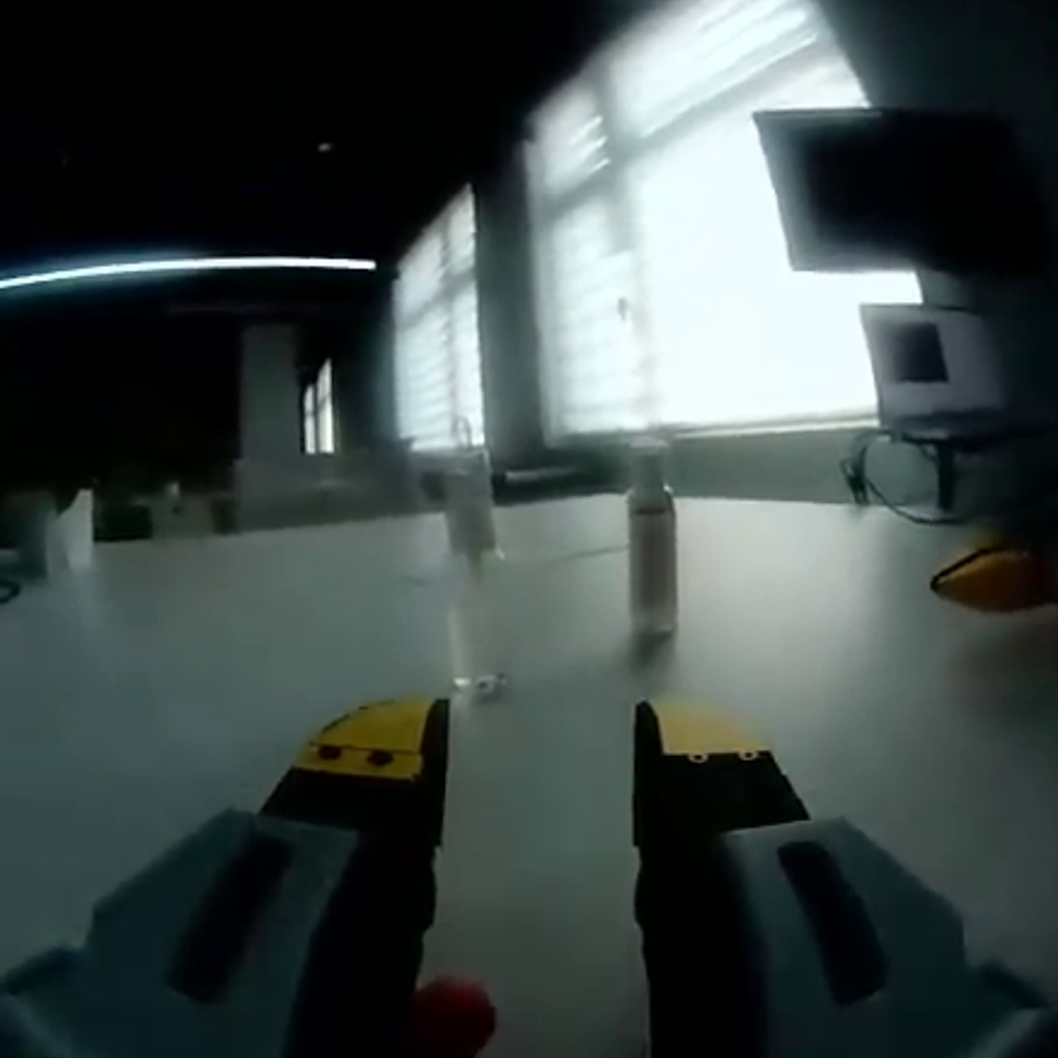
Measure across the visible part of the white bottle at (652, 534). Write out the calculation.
Actual size ≈ 12.0 cm
Opposite edges: (650, 441), (655, 635)
Size in pixels = √((655 - 650)² + (635 - 441)²) = 194 px
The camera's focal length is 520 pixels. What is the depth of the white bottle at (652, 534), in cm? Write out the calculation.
Distance from the camera = focal length × actual size / size in pixels = 520 × 12.0 / 194 = 32.2 cm
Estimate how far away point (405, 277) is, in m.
3.84
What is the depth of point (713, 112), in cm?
145.5
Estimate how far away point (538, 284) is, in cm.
247.6
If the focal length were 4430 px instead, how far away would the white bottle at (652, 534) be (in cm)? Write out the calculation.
Distance from the camera = focal length × actual size / size in pixels = 4430 × 12.0 / 194 = 274.0 cm
